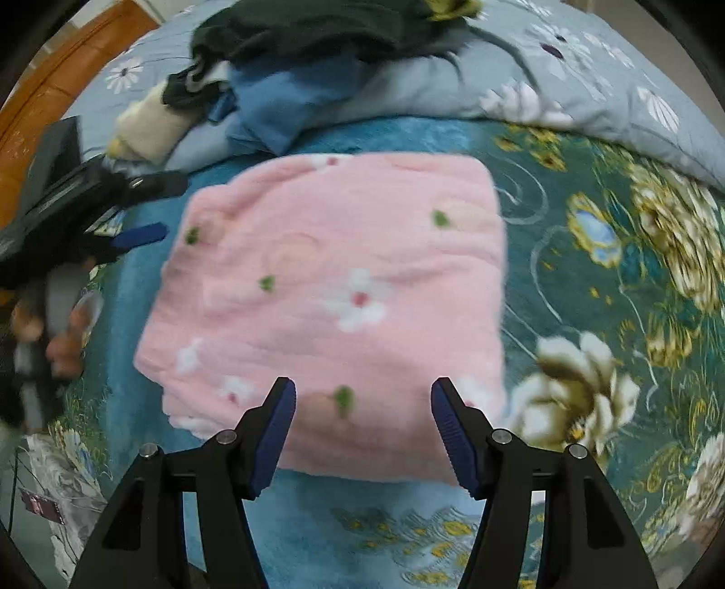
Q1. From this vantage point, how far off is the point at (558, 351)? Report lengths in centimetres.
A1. Around 20.3 centimetres

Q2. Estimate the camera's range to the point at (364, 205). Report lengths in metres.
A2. Around 0.169 metres

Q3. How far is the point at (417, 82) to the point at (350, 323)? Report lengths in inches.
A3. Around 12.7 inches

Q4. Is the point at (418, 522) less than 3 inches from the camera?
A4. No

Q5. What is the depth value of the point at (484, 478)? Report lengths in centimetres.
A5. Around 6.1 centimetres

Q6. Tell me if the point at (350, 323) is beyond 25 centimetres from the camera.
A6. No

